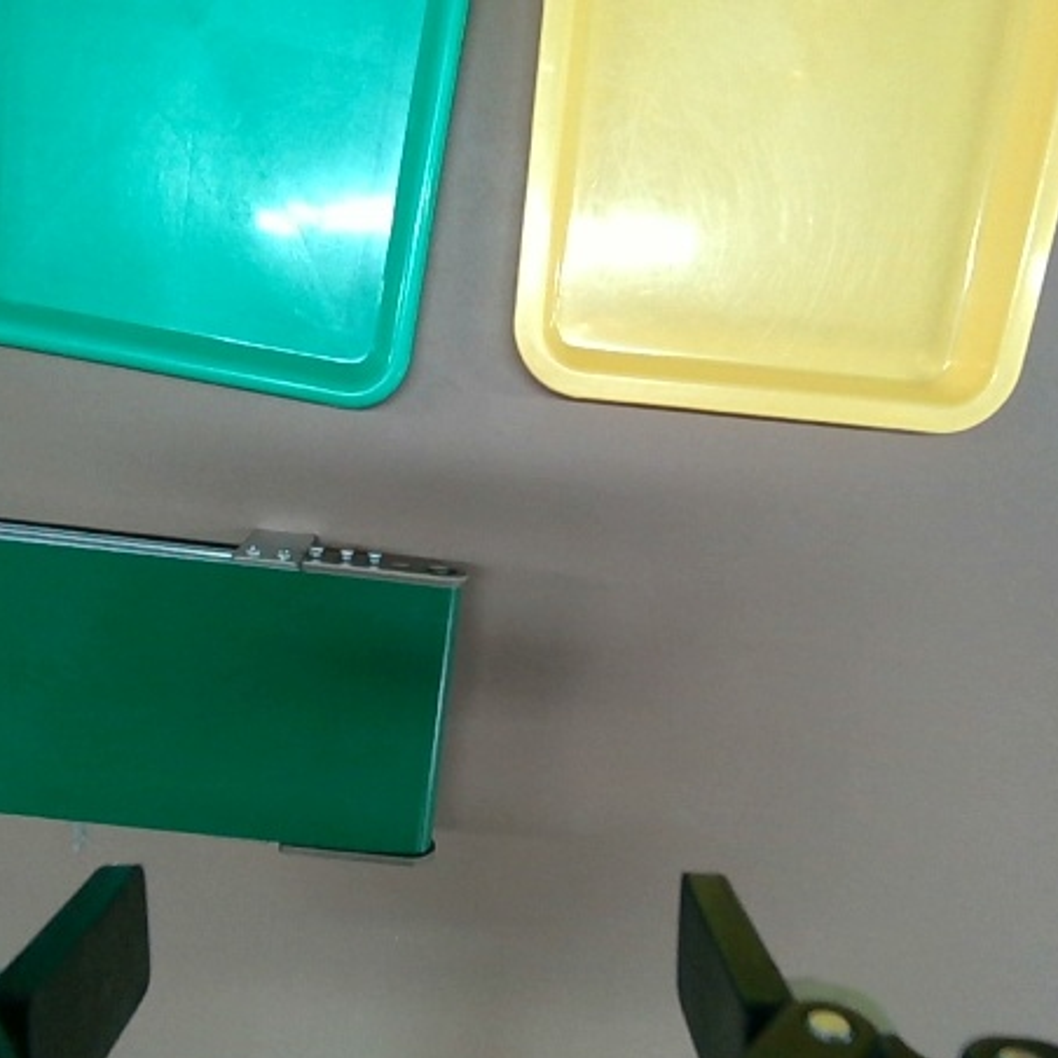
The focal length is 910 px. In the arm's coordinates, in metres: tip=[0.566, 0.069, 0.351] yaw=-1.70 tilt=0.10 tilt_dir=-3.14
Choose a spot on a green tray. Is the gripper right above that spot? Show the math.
Green tray: at (183, 197)
Where the gripper would land: (447, 536)
Gap right in the picture ≈ -0.132 m
Gap up in the picture ≈ 0.180 m
Picture right, in the arm's axes = (cos(yaw), sin(yaw)) = (cos(-1.70), sin(-1.70)) = (-0.129, -0.992)
Picture up, in the arm's axes = (-sin(yaw), cos(yaw)) = (0.992, -0.129)
Move = gap right * picture right + gap up * picture up = -0.132 * (-0.129, -0.992) + 0.180 * (0.992, -0.129) = (0.196, 0.108) m
Goal = tip + move = (0.566, 0.069) + (0.196, 0.108) = (0.762, 0.177) m
Distance to move = sqrt(0.196^2 + 0.108^2) = 0.224 m
Lined up (within 0.02 m)? 0.224 >= 0.02, so no
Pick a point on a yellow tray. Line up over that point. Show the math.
Yellow tray: at (804, 211)
Where the gripper would land: (447, 536)
Gap right in the picture ≈ 0.188 m
Gap up in the picture ≈ 0.172 m
Picture right, in the arm's axes = (cos(yaw), sin(yaw)) = (cos(-1.70), sin(-1.70)) = (-0.129, -0.992)
Picture up, in the arm's axes = (-sin(yaw), cos(yaw)) = (0.992, -0.129)
Move = gap right * picture right + gap up * picture up = 0.188 * (-0.129, -0.992) + 0.172 * (0.992, -0.129) = (0.146, -0.209) m
Goal = tip + move = (0.566, 0.069) + (0.146, -0.209) = (0.712, -0.140) m
Distance to move = sqrt(0.146^2 + (-0.209)^2) = 0.255 m
Lined up to begin with (within 0.02 m)? 0.255 >= 0.02, so no
